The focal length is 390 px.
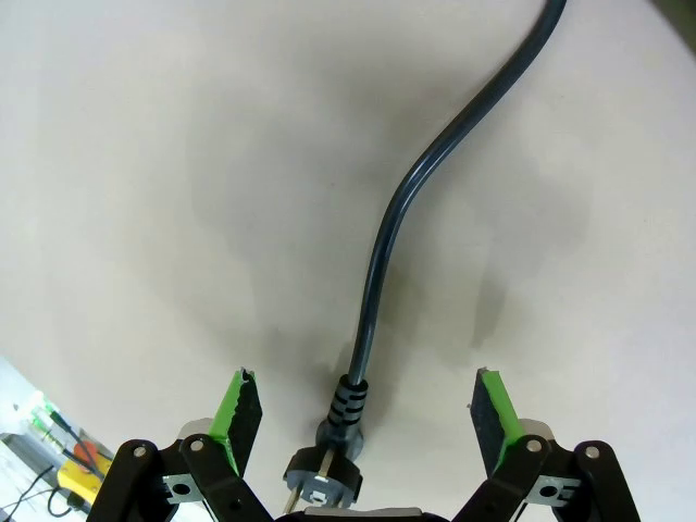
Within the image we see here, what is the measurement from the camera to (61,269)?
17.3cm

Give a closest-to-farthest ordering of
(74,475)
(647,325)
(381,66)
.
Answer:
1. (381,66)
2. (647,325)
3. (74,475)

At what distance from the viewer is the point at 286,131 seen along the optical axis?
135 millimetres

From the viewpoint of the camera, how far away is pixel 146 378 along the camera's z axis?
193mm

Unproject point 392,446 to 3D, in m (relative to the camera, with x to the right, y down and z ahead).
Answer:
(0.020, 0.091, 0.189)

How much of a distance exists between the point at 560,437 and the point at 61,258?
0.28 meters

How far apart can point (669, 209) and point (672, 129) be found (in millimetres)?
33

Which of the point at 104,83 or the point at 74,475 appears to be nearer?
the point at 104,83

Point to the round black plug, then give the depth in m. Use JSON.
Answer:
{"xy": [324, 471], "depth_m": 0.158}

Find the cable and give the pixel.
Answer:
(381, 262)

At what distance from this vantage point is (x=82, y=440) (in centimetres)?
42.6

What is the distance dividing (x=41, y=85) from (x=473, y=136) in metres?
0.20

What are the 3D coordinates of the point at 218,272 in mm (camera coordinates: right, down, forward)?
(-57, 1, 161)

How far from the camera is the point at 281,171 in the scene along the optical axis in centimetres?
14.1

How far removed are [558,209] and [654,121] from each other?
0.06 m

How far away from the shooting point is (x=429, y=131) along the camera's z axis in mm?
129

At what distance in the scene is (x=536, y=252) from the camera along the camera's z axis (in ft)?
0.46

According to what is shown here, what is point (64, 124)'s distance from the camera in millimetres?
142

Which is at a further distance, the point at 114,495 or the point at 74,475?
the point at 74,475
